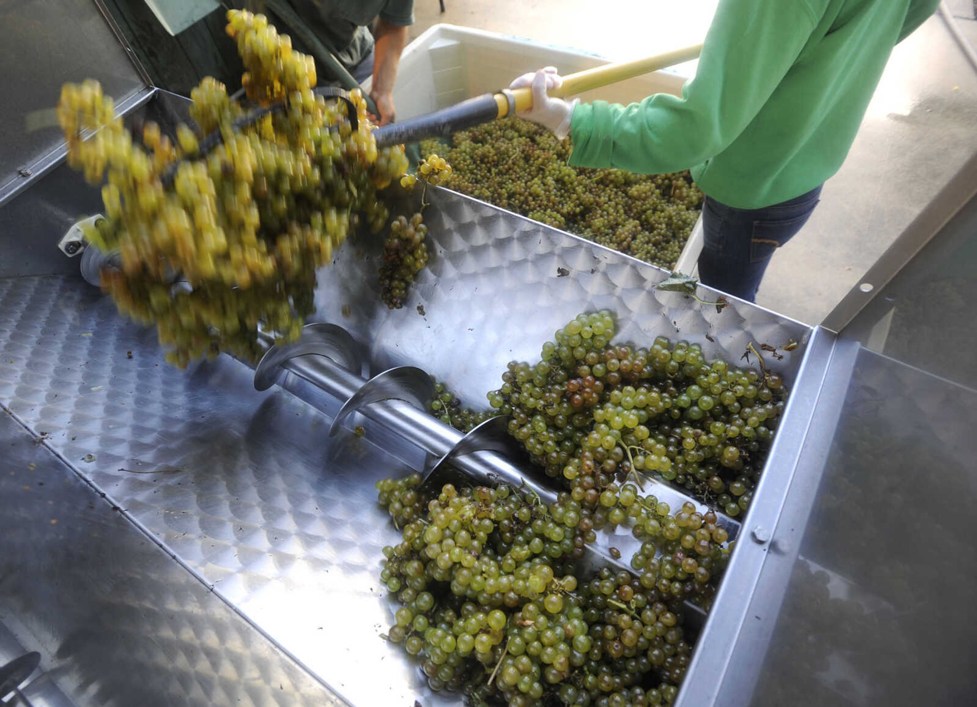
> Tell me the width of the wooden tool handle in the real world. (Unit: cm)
approximately 3.4 cm
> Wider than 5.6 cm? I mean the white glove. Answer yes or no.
yes
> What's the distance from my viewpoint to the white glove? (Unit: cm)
approximately 110.2 cm
